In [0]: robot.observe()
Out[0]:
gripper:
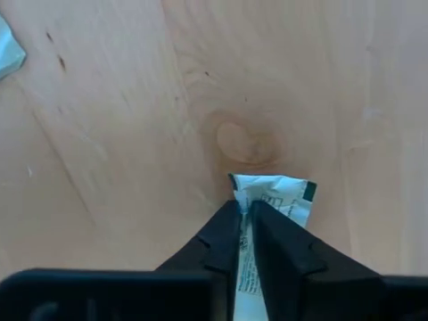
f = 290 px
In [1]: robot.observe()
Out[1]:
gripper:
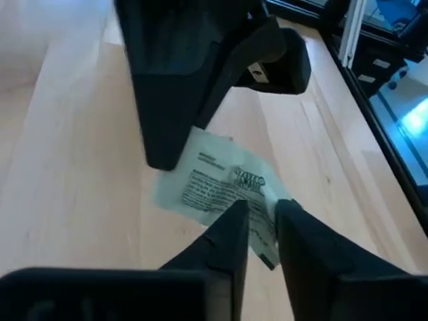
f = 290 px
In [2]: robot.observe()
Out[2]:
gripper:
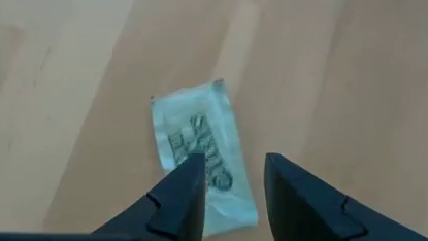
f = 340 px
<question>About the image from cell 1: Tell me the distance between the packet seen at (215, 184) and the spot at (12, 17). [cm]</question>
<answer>32.2</answer>
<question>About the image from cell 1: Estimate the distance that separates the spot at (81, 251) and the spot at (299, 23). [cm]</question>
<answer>54.5</answer>
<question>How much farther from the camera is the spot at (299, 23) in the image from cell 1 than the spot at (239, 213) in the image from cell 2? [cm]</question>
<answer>41.6</answer>
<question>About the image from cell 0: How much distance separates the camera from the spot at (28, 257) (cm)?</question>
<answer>9.9</answer>
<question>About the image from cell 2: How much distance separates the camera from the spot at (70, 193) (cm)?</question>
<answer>13.9</answer>
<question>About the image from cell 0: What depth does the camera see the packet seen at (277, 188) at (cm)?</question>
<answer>9.3</answer>
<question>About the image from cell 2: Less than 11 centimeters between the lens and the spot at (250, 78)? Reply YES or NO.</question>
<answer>NO</answer>
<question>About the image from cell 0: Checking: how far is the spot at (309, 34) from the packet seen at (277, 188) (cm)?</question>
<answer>4.6</answer>
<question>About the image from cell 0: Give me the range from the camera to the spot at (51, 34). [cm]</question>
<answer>7.4</answer>
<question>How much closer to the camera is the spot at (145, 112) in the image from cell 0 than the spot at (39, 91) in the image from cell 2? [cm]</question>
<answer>6.6</answer>
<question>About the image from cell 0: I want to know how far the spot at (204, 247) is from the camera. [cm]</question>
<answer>6.7</answer>
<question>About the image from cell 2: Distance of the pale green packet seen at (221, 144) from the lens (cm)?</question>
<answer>14.0</answer>
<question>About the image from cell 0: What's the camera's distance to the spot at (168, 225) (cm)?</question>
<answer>9.8</answer>
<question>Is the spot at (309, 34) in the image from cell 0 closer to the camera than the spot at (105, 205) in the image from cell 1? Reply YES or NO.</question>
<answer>YES</answer>
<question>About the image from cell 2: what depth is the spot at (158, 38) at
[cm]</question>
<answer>15.4</answer>
